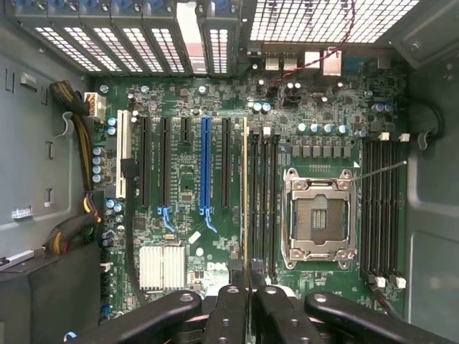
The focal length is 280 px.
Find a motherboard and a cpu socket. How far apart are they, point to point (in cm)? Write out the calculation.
Motherboard: pixel (252, 161), depth ≈ 28.7 cm
Cpu socket: pixel (319, 206), depth ≈ 28.7 cm
Offset across the image ≈ 8.2 cm
Depth offset = 28.7 − 28.7 = 0.0 cm
Distance = √(offset across the image² + depth offset²) = √(8.2² + 0.0²) = 8.2 cm
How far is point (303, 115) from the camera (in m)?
0.290
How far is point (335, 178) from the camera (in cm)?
28.8
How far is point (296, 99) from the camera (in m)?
0.281
